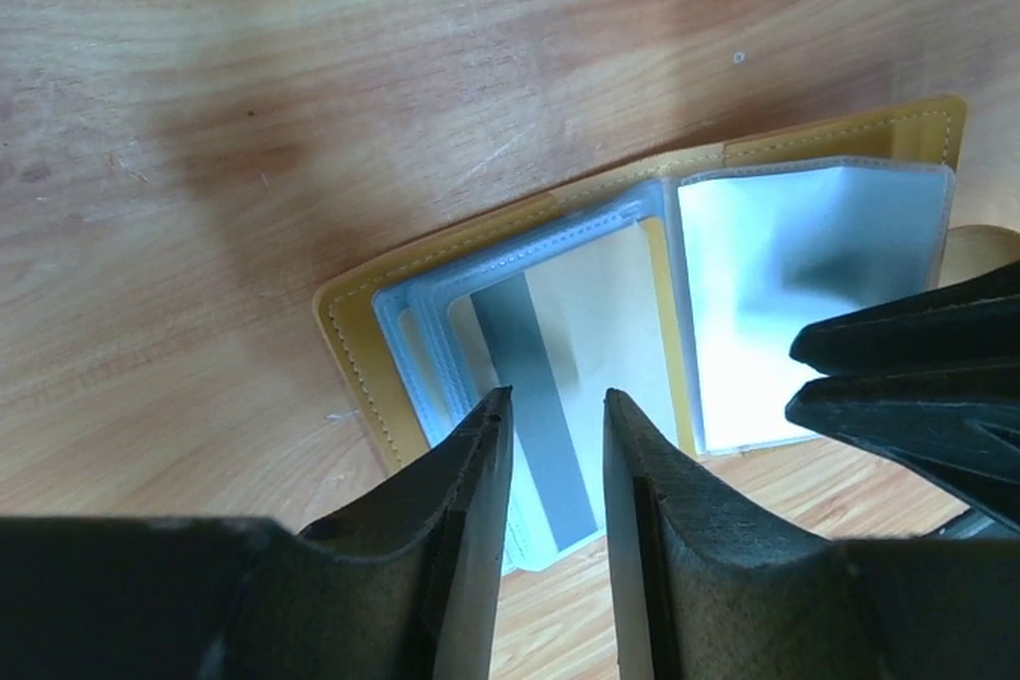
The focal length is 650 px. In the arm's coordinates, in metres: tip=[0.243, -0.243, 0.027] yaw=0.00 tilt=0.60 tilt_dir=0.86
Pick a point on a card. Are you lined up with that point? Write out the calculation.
Card: pixel (589, 311)
Spot straight below the gripper: (541, 383)
Error right in the picture ≈ 0.013 m
Error up in the picture ≈ 0.016 m
Picture right, in the arm's axes = (cos(yaw), sin(yaw)) = (cos(0.00), sin(0.00)) = (1.000, 0.000)
Picture up, in the arm's axes = (-sin(yaw), cos(yaw)) = (0.000, 1.000)
Move = error right × picture right + error up × picture up = 0.013 × (1.000, 0.000) + 0.016 × (0.000, 1.000) = (0.013, 0.016) m
New position = tip + move = (0.243, -0.243) + (0.013, 0.016) = (0.256, -0.227) m
Distance to move = √(0.013² + 0.016²) = 0.021 m
Lined up (within 0.02 m)? 0.021 ≥ 0.02, so no
